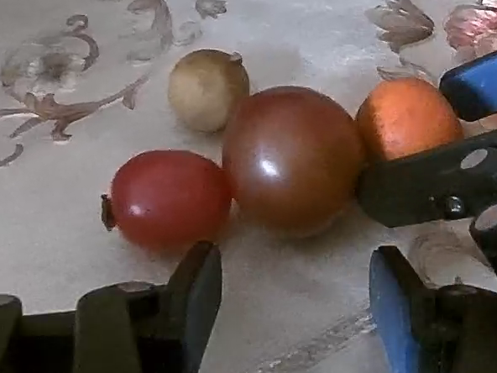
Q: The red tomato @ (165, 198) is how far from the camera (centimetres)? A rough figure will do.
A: About 17 centimetres
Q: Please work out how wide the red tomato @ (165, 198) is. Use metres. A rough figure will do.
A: About 0.04 metres
